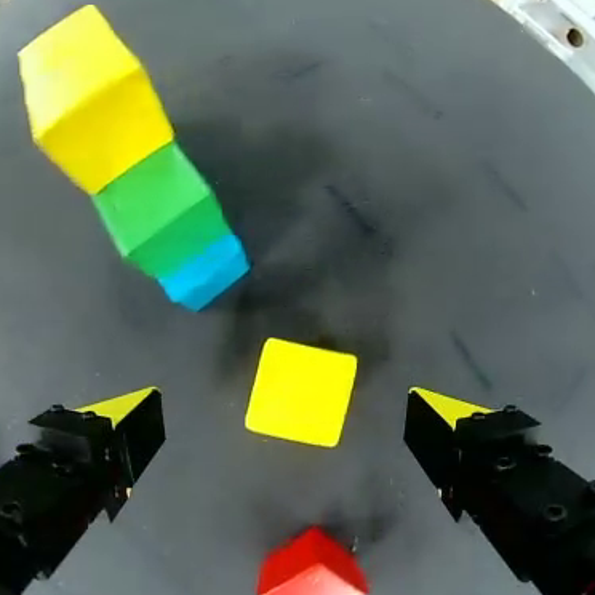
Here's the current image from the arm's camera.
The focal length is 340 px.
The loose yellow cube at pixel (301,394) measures 3.0 cm across.
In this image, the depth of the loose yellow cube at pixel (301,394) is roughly 10.0 cm.
